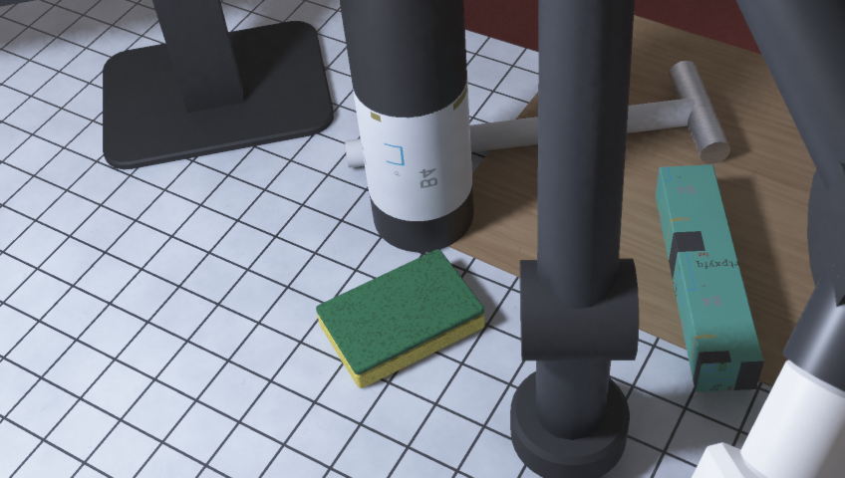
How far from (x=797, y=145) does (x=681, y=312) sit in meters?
0.227

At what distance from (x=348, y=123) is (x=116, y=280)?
26.2cm

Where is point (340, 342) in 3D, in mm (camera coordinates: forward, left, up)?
(826, 63, -79)

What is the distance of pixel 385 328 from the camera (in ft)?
2.730

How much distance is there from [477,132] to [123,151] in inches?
13.07

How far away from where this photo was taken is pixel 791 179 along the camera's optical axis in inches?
36.78

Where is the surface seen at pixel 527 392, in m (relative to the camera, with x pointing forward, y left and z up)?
(0.774, -0.076, -0.111)

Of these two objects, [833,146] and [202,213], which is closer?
[833,146]

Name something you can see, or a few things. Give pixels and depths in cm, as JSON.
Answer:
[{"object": "monitor", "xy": [210, 88], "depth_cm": 101.6}, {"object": "sponge", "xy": [400, 318], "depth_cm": 83.7}]

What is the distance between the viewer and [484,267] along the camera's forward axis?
89.7 cm

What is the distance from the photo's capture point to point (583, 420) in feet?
2.394

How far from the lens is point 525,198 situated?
941 mm

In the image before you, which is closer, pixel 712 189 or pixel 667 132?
pixel 712 189

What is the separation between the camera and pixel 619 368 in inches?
32.41

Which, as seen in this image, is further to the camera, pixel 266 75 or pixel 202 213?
pixel 266 75

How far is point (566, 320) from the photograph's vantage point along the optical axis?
64.3 centimetres

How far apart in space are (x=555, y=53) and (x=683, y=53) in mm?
540

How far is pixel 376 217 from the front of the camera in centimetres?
91.1
